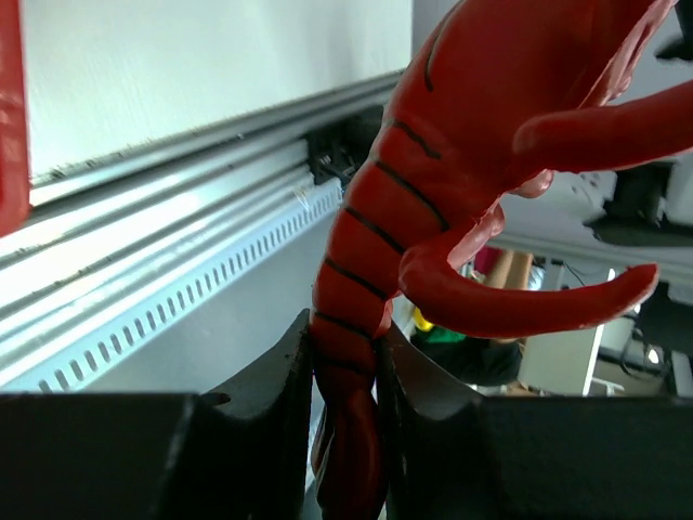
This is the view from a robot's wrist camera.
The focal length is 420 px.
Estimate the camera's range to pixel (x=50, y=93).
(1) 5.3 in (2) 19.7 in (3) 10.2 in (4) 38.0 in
(3)
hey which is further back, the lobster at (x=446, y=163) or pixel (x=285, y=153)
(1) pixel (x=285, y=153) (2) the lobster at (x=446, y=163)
(1)
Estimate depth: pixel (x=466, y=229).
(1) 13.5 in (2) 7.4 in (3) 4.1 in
(3)
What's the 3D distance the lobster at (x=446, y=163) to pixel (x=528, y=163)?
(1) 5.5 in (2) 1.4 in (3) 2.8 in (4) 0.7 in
(4)
